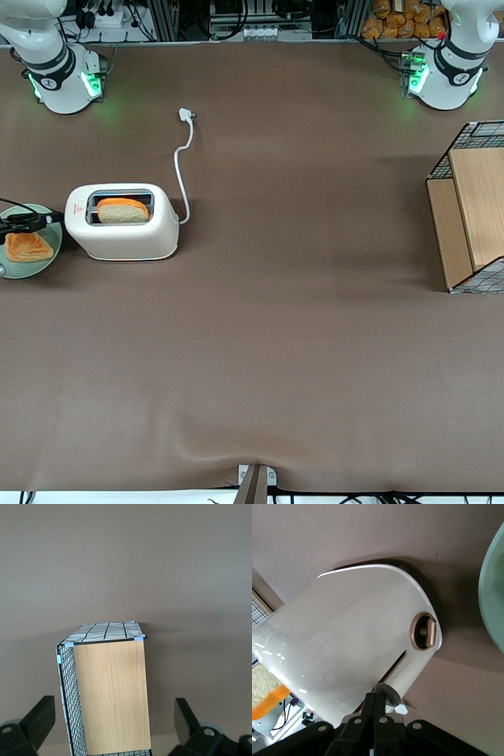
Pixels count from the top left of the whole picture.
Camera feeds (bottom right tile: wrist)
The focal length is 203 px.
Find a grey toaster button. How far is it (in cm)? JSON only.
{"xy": [388, 693], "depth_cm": 14.9}
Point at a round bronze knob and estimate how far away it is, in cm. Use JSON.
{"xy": [424, 631], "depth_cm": 20.3}
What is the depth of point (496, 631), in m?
0.177
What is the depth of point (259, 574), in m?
0.631
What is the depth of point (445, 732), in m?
0.097
